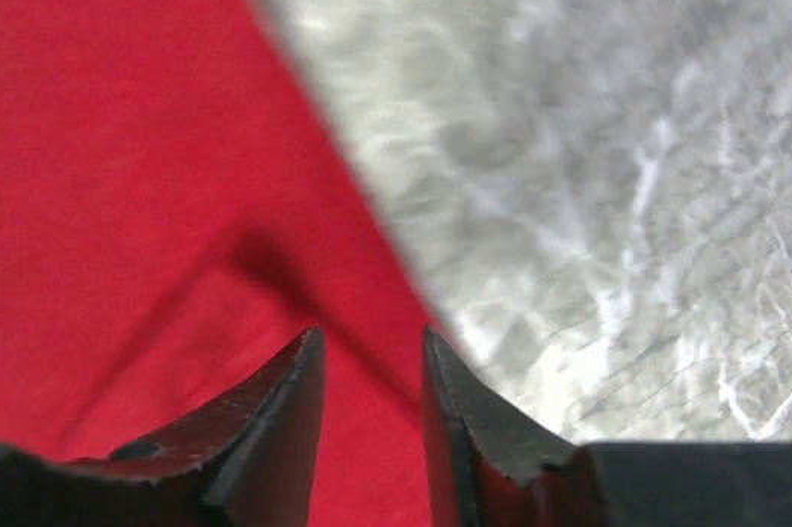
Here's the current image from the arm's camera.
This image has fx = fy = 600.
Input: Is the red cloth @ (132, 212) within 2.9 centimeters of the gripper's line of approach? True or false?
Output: False
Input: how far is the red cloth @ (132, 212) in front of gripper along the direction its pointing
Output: For the fingertips to be even with the red cloth @ (132, 212), the arm must advance 0.040 meters.
